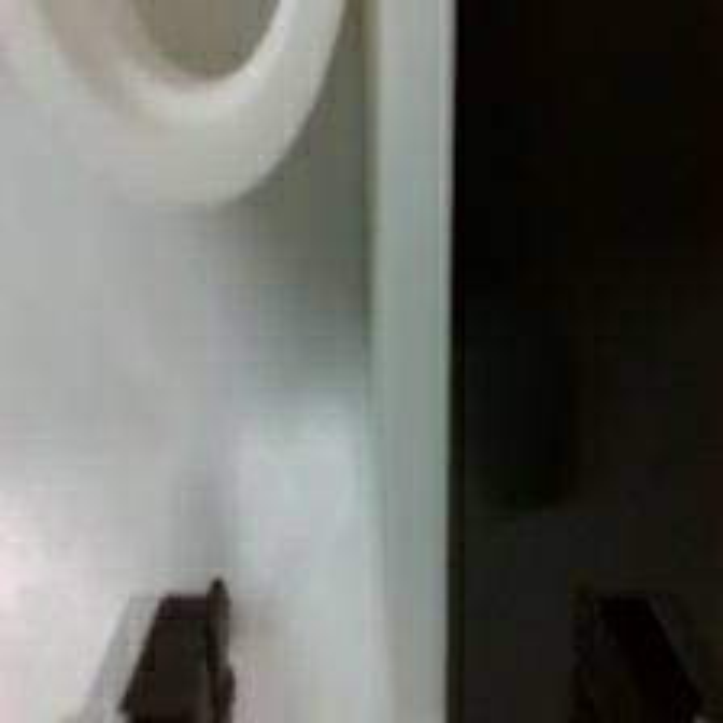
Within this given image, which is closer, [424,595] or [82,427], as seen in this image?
[424,595]

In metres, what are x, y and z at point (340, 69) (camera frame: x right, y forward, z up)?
(-0.004, 0.071, 0.022)

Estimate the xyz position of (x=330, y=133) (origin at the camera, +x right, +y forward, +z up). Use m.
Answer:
(-0.005, 0.073, 0.018)

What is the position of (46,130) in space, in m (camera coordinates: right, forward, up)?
(-0.044, 0.070, 0.017)

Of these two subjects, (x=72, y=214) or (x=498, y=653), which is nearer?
(x=72, y=214)

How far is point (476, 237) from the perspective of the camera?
8.3 cm

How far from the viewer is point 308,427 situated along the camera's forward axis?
8.3 cm

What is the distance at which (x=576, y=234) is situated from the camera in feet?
0.276

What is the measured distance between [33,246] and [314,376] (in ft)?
0.136

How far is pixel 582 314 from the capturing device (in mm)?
88

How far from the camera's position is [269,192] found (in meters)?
0.074

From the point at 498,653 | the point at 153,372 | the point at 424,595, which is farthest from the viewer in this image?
the point at 498,653

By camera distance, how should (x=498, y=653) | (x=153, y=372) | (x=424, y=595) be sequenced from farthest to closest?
(x=498, y=653) > (x=153, y=372) > (x=424, y=595)

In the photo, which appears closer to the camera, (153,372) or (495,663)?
(153,372)

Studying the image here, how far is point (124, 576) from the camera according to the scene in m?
0.085

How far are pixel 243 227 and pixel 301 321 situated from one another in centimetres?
1.2

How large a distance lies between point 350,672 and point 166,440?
0.131 ft

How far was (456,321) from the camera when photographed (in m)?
0.085

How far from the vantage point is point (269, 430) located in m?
0.083

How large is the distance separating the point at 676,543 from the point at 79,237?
110 millimetres

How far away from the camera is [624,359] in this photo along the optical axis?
0.296 ft

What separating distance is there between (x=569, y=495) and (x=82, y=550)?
8.5cm
